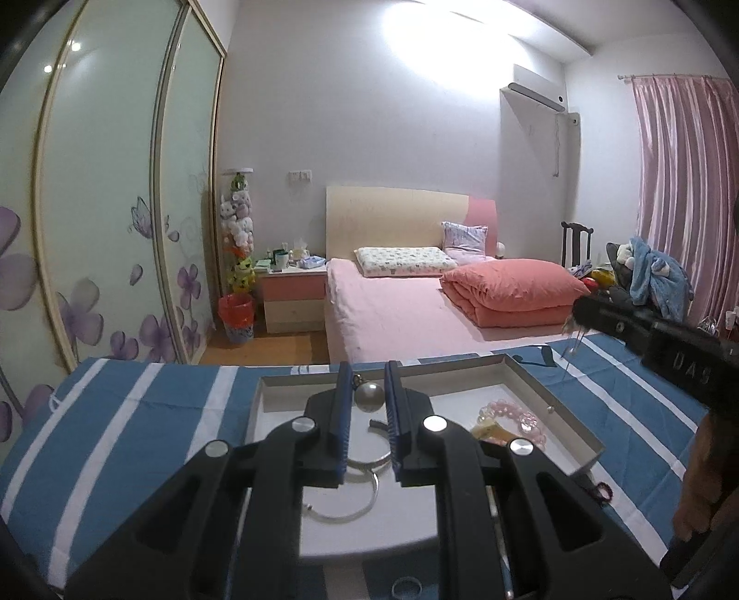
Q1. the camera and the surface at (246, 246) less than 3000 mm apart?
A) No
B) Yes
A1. B)

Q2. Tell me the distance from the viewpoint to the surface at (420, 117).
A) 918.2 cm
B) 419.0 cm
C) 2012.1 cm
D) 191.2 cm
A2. D)

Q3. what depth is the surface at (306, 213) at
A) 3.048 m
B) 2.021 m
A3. B)

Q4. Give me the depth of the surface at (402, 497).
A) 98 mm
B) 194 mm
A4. B)

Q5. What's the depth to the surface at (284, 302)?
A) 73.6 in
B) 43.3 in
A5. A)

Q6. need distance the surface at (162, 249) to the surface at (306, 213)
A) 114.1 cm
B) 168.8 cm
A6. A)

